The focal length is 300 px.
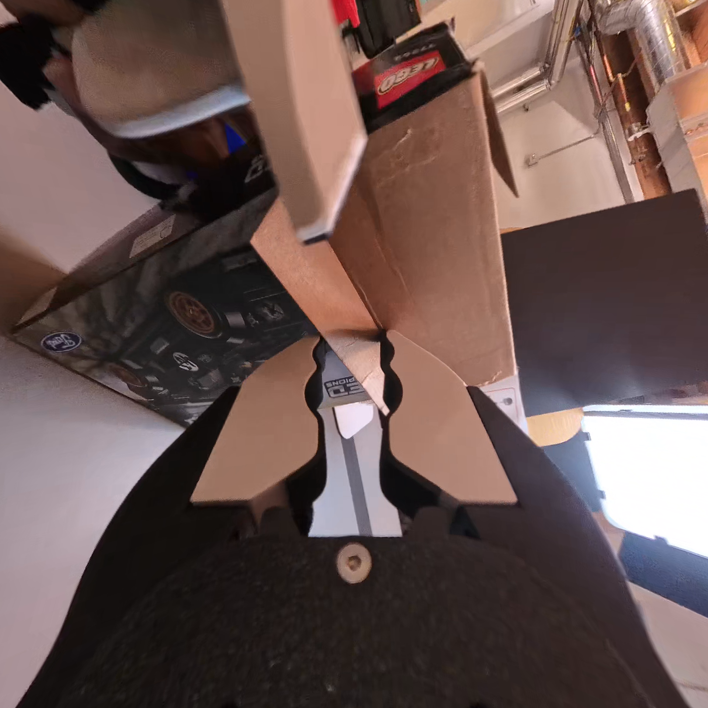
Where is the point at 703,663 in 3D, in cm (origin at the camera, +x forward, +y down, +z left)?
(321.8, 335.0, -378.5)

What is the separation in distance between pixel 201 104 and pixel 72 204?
253 mm

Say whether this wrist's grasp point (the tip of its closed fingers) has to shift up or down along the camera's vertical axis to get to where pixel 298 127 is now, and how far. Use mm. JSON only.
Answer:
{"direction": "up", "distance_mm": 27}

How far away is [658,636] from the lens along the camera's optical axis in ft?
11.221

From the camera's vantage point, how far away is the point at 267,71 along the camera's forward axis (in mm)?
45

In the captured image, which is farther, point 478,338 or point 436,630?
point 478,338

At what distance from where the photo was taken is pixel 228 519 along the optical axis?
0.060 metres

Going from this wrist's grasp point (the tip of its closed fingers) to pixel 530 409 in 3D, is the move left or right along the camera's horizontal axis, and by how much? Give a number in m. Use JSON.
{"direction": "right", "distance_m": 0.270}

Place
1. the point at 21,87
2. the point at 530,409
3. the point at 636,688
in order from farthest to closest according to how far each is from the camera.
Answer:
the point at 530,409 → the point at 21,87 → the point at 636,688

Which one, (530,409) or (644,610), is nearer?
(530,409)

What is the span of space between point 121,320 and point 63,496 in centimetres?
12.5

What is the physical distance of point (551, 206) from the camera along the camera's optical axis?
12.996ft

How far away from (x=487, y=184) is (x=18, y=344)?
0.264 metres

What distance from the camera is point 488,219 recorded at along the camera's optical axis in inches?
3.88

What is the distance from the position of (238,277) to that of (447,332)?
0.303ft

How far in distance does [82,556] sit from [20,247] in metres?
0.199

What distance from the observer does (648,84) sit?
2785 millimetres

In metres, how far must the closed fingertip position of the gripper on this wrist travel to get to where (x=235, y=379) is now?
0.083

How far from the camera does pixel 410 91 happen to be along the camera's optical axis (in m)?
0.082

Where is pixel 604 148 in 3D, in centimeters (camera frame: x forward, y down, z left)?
(373.0, -257.7, -314.2)

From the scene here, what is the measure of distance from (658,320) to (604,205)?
4.554m

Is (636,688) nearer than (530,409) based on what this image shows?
Yes

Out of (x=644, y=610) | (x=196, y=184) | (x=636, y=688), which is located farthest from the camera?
(x=644, y=610)

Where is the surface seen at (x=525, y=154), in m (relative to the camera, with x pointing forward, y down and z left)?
(4.135, -2.774, -2.389)

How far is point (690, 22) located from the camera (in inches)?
112.22

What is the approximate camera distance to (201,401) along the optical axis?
0.694 ft

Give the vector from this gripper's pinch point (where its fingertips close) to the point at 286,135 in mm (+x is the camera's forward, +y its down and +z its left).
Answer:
(-98, -26, 10)
